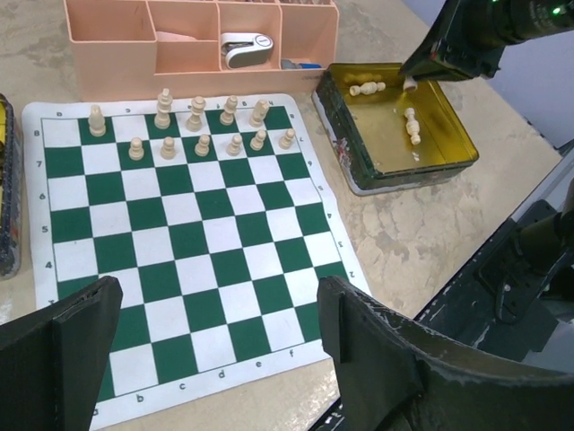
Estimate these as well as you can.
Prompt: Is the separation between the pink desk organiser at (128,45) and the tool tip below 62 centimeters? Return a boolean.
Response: true

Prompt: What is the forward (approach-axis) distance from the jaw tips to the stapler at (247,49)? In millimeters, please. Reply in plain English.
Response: Depth-wise, along the approach, the stapler at (247,49) lies in front of the fingers by 389 millimeters.

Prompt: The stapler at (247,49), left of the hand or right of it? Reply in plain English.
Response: Aligning the TCP with the stapler at (247,49) requires a shift to the right.

